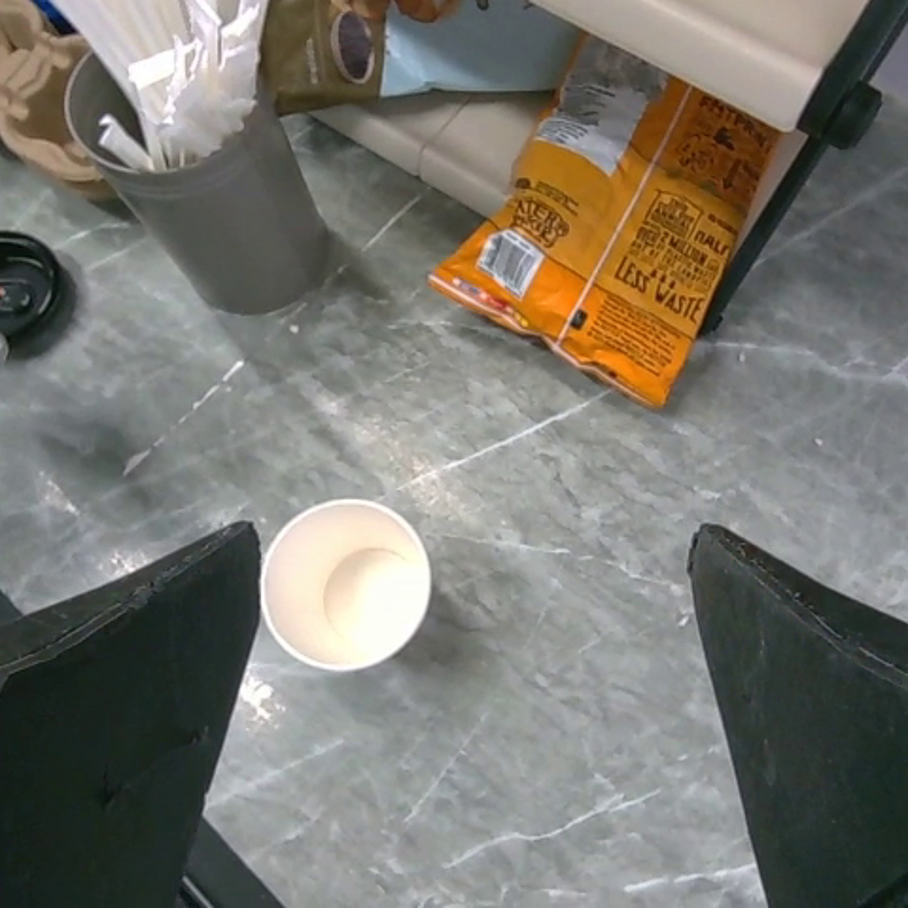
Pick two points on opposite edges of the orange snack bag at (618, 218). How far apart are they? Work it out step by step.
Actual span ≈ 14.9 cm
Edges: (516, 165), (721, 272)
Span in the image = √((721 − 516)² + (272 − 165)²) = 231 px
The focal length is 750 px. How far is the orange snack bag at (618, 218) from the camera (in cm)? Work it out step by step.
Depth = focal length × actual span ÷ span in the image = 750 × 14.9 ÷ 231 = 48.4 cm
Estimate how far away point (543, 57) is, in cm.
53.5
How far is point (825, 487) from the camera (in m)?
0.49
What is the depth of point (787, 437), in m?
0.50
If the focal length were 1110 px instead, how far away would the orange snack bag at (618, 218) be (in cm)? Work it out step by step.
Depth = focal length × actual span ÷ span in the image = 1110 × 14.9 ÷ 231 = 71.6 cm
